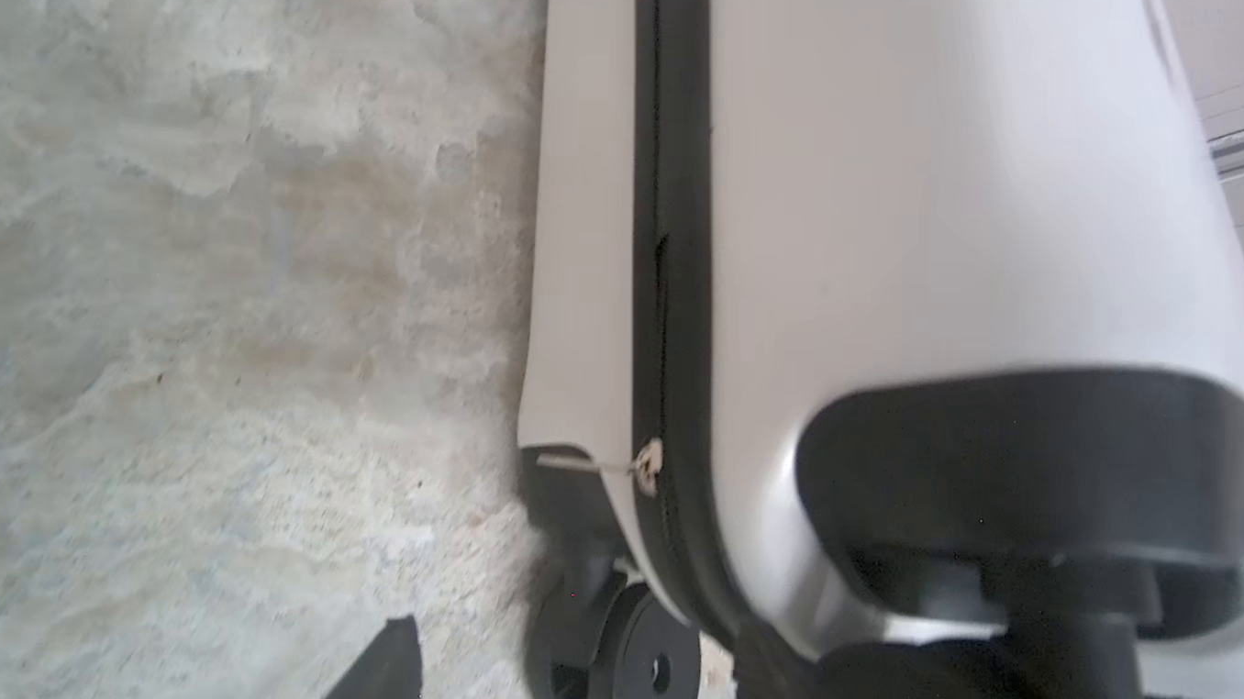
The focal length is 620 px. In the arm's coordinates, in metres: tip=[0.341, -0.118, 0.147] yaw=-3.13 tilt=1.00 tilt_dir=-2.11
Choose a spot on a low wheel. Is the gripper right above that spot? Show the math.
Low wheel: pixel (648, 658)
Spot straight below the gripper: (292, 593)
Offset right in the image ≈ 0.119 m
Offset up in the image ≈ -0.025 m
Image right, in the arm's axes = (cos(yaw), sin(yaw)) = (cos(-3.13), sin(-3.13)) = (-1.000, -0.012)
Image up, in the arm's axes = (-sin(yaw), cos(yaw)) = (0.012, -1.000)
Move = offset right * image right + offset up * image up = 0.119 * (-1.000, -0.012) + (-0.025) * (0.012, -1.000) = (-0.119, 0.024) m
Target = tip + move = (0.341, -0.118) + (-0.119, 0.024) = (0.222, -0.094) m
Length of the move = sqrt((-0.119)^2 + 0.024^2) = 0.121 m
Lined up (within 0.02 m)? 0.121 >= 0.02, so no
